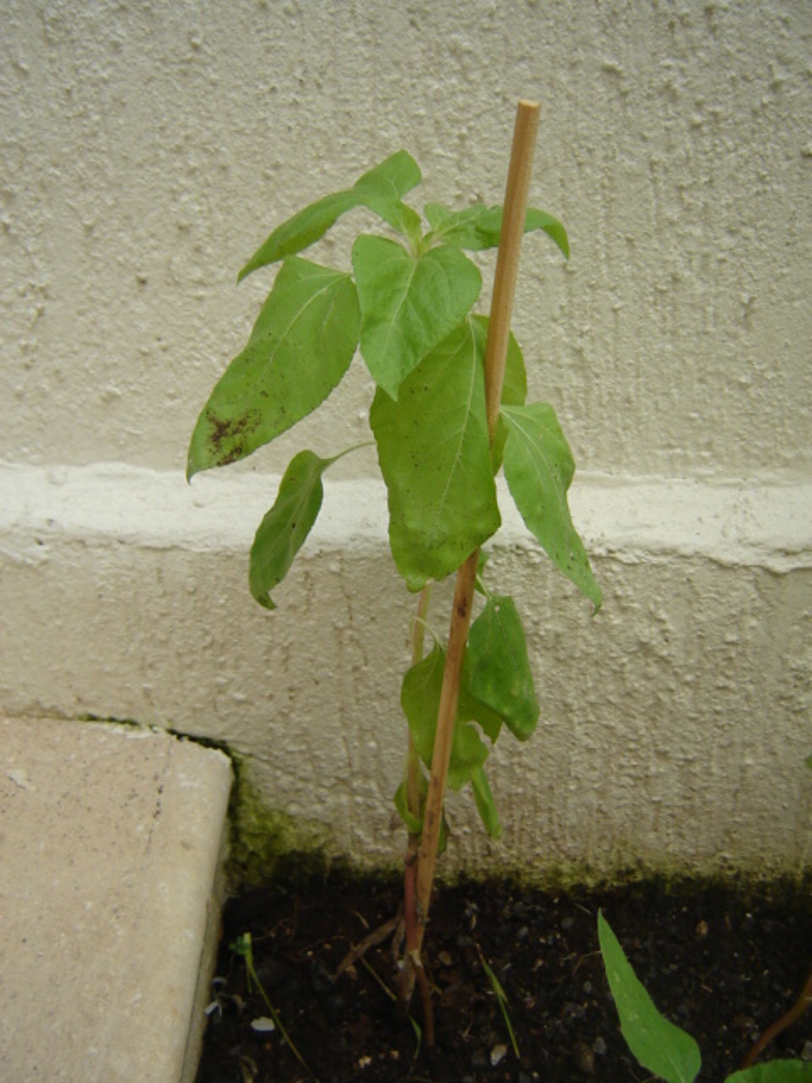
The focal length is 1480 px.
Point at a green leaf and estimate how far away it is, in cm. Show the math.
Position in the image: (437, 461)
Edge pixels: (416, 589), (460, 325)
Span in pixels = √((460 − 416)² + (589 − 325)²) = 268 px
Real span ≈ 12.8 cm
Distance from the camera = focal length × real span ÷ span in pixels = 1480 × 12.8 ÷ 268 = 70.7 cm
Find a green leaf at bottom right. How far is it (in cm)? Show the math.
Position in the image: (545, 489)
Edge pixels: (520, 406), (596, 608)
Span in pixels = √((596 − 520)² + (608 − 406)²) = 216 px
Real span ≈ 10.6 cm
Distance from the camera = focal length × real span ÷ span in pixels = 1480 × 10.6 ÷ 216 = 72.6 cm
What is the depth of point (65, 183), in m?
0.961
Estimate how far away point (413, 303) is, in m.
0.665
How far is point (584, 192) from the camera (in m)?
0.957
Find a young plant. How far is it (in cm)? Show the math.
Position in the image: (418, 456)
Edge pixels: (378, 171), (425, 1004)
Span in pixels = √((425 − 378)² + (1004 − 171)²) = 834 px
Real span ≈ 40.4 cm
Distance from the camera = focal length × real span ÷ span in pixels = 1480 × 40.4 ÷ 834 = 71.7 cm
